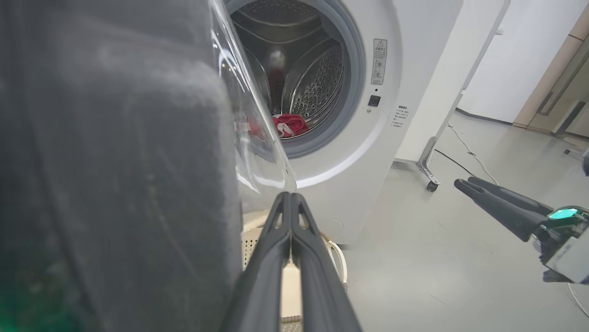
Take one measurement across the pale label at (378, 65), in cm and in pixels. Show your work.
Physical size ~ 7.8 cm
Opposite edges: (377, 84), (380, 39)
Size in the image = sqrt((380 - 377)**2 + (84 - 39)**2) = 45 px
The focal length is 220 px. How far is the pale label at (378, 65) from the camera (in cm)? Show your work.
Depth = focal length * physical size / size in the image = 220 * 7.8 / 45 = 38.1 cm
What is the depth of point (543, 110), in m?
2.409
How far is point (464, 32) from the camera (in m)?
0.849
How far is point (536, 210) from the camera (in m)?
0.196
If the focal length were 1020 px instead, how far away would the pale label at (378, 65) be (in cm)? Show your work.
Depth = focal length * physical size / size in the image = 1020 * 7.8 / 45 = 176.8 cm
